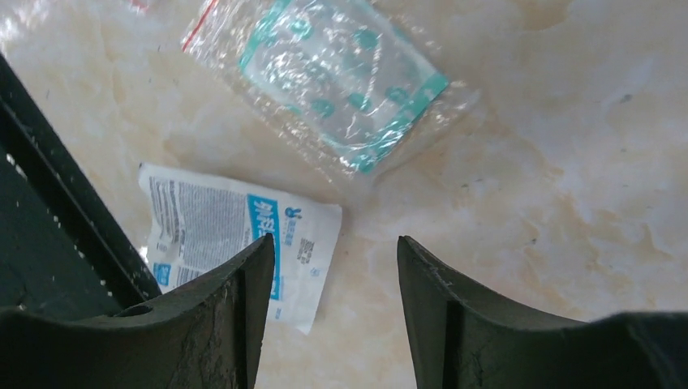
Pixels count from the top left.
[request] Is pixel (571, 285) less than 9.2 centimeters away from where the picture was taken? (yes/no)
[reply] no
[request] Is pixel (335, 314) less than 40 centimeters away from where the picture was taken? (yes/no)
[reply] yes
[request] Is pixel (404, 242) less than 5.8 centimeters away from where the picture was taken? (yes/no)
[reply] no
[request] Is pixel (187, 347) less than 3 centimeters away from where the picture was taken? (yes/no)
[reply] no
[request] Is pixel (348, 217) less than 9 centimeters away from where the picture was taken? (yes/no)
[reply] no
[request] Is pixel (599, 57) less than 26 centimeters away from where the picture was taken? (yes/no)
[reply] yes
